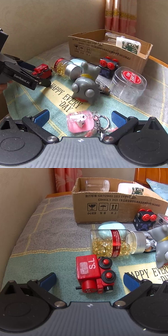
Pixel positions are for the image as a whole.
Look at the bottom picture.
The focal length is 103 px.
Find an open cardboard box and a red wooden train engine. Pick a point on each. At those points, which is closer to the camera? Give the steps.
Open cardboard box: at (112, 210), depth: about 21.4 cm
Red wooden train engine: at (94, 274), depth: about 12.5 cm
Comparison: 12.5 < 21.4
Closer: red wooden train engine
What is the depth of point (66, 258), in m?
0.174
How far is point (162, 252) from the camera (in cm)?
14.3
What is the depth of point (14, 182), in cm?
17.7
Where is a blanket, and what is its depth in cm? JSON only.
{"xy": [49, 233], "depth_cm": 21.5}
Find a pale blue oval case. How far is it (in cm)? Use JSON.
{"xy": [112, 226], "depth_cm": 19.9}
